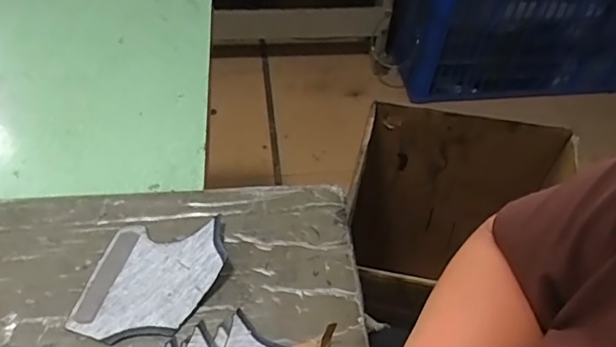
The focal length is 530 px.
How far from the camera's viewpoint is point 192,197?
0.502m

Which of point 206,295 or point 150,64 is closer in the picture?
point 206,295

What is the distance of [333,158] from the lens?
5.363ft

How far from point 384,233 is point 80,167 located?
620 millimetres

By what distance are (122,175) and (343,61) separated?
53.54 inches

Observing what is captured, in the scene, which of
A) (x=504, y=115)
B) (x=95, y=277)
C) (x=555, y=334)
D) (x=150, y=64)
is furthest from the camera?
(x=504, y=115)

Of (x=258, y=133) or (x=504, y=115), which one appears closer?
(x=258, y=133)

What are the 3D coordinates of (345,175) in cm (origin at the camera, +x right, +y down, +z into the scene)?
(10.9, 0.5, 156.0)

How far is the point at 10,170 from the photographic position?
577 mm

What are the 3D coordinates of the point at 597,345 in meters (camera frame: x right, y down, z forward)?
(0.141, 0.084, 0.262)

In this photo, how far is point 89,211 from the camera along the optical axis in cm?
48.3

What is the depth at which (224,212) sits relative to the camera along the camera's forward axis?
1.612ft

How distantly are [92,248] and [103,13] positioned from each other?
46.6cm

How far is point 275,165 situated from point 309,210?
110.5 centimetres

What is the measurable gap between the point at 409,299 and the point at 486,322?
0.343 m

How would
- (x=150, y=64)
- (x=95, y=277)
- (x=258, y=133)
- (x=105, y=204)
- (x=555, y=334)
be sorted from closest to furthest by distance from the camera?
(x=555, y=334) → (x=95, y=277) → (x=105, y=204) → (x=150, y=64) → (x=258, y=133)

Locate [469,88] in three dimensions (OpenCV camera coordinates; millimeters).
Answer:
(548, -288, 1816)

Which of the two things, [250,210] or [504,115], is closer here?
[250,210]

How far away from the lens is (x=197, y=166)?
600 millimetres

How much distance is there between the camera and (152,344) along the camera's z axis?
0.416m

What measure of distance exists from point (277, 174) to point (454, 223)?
2.370ft

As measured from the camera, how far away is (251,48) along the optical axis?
6.643 ft

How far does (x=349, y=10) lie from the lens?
1749mm
